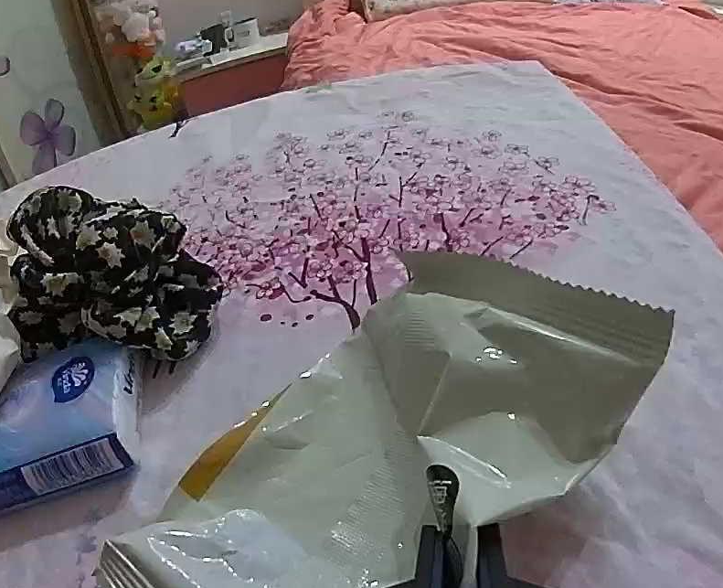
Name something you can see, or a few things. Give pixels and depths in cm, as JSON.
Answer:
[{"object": "crinkled silver-white foil wrapper", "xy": [373, 449], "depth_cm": 13.6}]

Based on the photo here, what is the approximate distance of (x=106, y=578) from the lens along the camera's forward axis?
0.118 metres

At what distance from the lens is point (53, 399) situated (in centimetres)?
16.4

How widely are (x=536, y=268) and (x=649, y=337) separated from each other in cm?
9.0

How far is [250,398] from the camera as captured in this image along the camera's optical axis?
7.12 inches

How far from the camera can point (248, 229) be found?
266 mm

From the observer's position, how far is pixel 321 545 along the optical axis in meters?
0.121

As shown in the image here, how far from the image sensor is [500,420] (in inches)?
4.80

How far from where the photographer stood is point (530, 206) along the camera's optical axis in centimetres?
23.7

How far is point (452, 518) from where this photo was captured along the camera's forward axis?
0.103m

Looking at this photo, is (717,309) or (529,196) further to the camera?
(529,196)

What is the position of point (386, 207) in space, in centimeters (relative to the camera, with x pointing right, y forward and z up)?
(1.0, 25.7, 4.0)

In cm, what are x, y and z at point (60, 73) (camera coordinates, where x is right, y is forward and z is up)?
(-116.1, 181.6, 87.6)

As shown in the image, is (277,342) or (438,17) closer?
(277,342)

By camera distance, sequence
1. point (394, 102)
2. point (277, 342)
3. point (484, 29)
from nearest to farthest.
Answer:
point (277, 342) < point (394, 102) < point (484, 29)

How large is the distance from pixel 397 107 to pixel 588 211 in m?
0.174

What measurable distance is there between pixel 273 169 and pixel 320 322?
0.143m

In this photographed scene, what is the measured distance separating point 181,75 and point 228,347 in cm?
199.2
